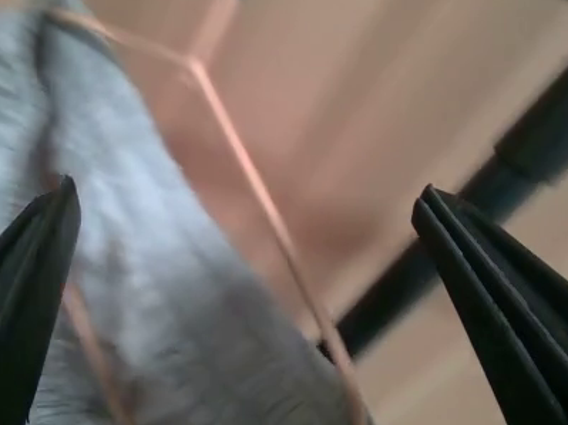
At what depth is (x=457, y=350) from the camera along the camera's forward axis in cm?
60.6

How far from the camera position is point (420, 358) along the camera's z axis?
2.028ft

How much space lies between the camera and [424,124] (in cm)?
39.9

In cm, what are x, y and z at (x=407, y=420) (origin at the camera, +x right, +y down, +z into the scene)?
(18.2, 30.9, 71.6)

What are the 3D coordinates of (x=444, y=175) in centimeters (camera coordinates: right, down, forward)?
(14.1, -3.3, 43.7)

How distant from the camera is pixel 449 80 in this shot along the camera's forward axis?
14.76 inches

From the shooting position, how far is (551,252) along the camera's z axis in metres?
0.506

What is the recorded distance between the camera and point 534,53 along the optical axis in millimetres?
366

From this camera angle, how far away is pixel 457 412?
69.9 cm

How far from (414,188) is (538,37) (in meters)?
0.147

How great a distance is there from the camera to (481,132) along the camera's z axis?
40.8cm

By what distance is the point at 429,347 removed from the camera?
0.603 m

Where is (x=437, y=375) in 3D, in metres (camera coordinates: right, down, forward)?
(0.200, 0.216, 0.642)
